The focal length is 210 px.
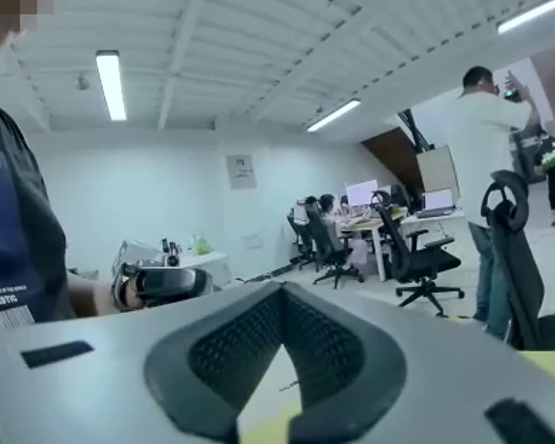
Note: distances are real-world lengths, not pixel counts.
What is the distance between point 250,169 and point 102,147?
2.496m

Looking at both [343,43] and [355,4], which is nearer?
[355,4]

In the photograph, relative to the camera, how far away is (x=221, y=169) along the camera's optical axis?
11.719 ft

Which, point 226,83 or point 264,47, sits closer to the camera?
point 264,47

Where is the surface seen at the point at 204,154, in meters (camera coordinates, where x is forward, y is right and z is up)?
(3.439, -1.252, 1.115)

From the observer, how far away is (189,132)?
3.308 metres

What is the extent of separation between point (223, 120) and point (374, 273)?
11.739 ft

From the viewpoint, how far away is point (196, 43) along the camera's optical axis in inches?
66.45

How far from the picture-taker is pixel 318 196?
465.3cm

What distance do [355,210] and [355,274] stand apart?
1.197 meters

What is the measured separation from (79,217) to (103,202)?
42.8 centimetres

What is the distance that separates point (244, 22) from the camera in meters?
1.520

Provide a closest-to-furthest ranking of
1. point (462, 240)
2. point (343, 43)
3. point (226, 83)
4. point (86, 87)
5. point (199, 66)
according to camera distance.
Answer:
point (86, 87)
point (343, 43)
point (199, 66)
point (226, 83)
point (462, 240)

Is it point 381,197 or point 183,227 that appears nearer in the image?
point 381,197

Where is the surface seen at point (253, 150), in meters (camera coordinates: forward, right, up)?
(3.854, -0.459, 1.324)

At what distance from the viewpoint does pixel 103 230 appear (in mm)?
2656

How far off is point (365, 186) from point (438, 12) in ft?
8.830

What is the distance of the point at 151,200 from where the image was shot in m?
3.010

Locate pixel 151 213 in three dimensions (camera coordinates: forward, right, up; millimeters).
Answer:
(3013, -1893, 75)

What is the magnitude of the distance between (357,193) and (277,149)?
1.804 metres

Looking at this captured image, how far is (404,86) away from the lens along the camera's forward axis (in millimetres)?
3055

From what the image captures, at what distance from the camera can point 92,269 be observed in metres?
2.569

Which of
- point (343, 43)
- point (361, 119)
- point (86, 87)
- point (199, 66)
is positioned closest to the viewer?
point (86, 87)
